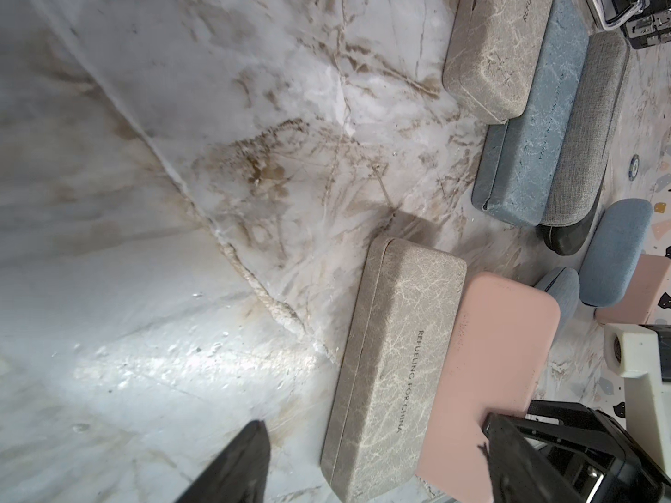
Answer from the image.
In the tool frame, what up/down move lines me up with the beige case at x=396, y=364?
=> 53 mm down
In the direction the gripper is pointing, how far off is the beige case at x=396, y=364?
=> 80 mm
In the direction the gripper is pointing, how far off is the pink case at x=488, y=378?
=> 107 mm
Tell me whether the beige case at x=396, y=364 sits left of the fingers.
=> no
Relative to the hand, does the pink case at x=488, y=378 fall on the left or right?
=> right
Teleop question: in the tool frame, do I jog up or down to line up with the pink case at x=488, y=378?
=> down
